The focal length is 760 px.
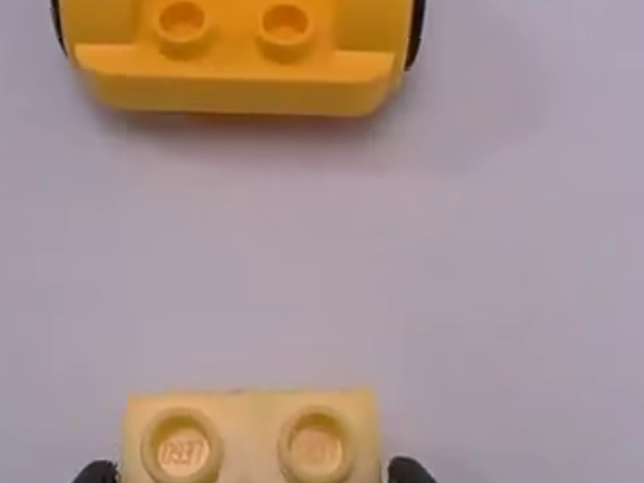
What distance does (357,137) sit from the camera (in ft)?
0.444

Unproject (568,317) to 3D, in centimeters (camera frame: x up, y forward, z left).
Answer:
(-1.2, 12.3, -3.9)

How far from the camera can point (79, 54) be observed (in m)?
0.116

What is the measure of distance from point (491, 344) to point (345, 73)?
48 millimetres

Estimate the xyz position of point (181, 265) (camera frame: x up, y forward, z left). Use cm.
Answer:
(-0.4, 12.2, 2.3)

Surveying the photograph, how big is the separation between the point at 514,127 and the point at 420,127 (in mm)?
17

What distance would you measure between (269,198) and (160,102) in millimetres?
24

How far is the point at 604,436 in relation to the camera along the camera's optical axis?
0.115 metres

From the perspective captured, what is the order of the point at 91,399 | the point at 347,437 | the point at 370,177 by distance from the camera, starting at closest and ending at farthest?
the point at 347,437 → the point at 91,399 → the point at 370,177

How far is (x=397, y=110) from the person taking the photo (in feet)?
0.454

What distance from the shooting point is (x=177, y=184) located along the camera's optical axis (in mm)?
129

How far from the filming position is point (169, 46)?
11.4 cm

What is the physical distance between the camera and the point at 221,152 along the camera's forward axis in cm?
13.2

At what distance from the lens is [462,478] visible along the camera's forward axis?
111mm

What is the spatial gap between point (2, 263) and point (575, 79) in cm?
10.8

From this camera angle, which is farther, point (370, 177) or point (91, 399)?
point (370, 177)

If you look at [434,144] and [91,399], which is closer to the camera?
[91,399]

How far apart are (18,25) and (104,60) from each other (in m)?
0.039

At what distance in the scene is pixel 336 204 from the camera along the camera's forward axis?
5.08 inches

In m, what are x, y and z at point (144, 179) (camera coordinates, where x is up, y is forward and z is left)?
(0.011, 0.129, 0.031)

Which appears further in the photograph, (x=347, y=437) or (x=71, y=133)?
(x=71, y=133)

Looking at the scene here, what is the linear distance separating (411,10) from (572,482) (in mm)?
74

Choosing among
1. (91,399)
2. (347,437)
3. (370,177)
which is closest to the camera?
(347,437)
